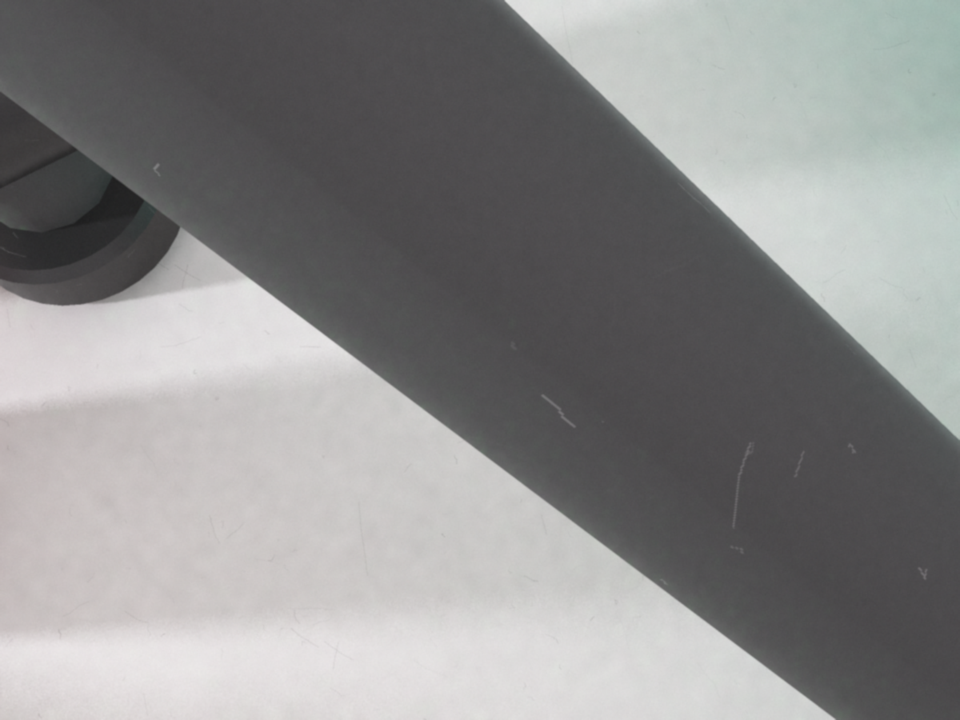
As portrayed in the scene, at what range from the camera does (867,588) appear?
0.159 m

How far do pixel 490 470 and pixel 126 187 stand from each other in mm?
169

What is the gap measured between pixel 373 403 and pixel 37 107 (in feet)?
0.916

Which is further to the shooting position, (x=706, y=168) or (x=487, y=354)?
(x=706, y=168)

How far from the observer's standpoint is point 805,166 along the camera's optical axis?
426 millimetres

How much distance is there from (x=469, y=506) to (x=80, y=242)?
0.556ft

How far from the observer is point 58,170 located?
1.155ft

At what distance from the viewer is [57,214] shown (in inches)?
14.68

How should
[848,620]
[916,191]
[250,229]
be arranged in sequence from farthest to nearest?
[916,191] → [848,620] → [250,229]

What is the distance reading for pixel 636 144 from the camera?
5.70 inches

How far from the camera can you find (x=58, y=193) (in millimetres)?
362

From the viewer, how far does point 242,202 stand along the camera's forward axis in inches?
5.03

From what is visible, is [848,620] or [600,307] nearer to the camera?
[600,307]

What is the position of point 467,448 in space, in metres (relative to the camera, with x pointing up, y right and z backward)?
(-0.033, -0.005, -0.399)

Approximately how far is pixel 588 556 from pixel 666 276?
0.868 ft

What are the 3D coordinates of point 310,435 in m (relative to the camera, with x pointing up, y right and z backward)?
(-0.028, -0.064, -0.400)

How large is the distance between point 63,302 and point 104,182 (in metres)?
0.053

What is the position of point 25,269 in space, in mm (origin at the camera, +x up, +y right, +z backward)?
(32, -162, -379)

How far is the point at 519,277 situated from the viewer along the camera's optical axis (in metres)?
0.133

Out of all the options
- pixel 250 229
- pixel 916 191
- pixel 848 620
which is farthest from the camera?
pixel 916 191

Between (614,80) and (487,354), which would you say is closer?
(487,354)

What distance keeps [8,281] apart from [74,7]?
0.969 ft

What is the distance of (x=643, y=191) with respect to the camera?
14.1cm
